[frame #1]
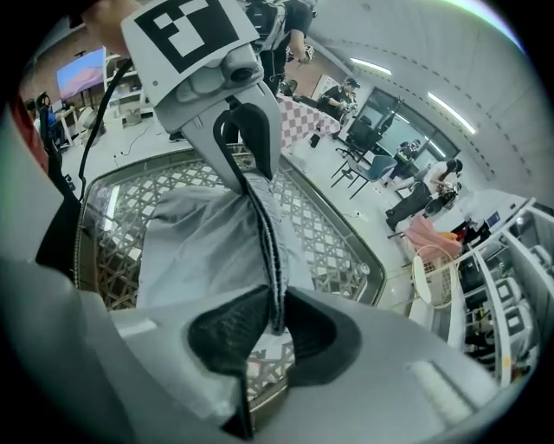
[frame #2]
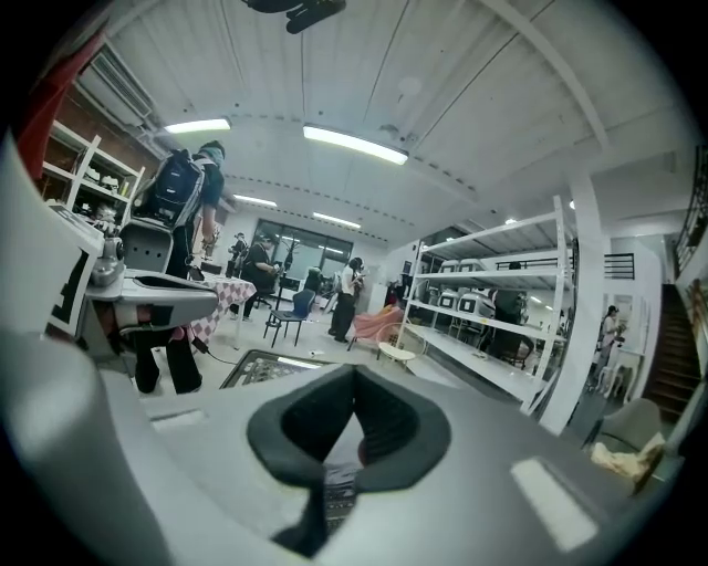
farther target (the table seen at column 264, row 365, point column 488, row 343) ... point column 488, row 343
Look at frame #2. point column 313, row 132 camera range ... 139.4 cm
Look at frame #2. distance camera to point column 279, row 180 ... 313.5 cm
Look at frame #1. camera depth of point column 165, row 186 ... 24.3 cm
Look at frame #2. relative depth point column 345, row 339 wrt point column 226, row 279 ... 161.6 cm
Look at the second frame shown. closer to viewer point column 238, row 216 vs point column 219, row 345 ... point column 219, row 345
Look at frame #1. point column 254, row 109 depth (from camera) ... 10.7 cm
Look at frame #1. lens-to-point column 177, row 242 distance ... 16.7 cm
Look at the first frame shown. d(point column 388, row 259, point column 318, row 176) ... 156.1 cm
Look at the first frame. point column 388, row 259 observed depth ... 141.1 cm
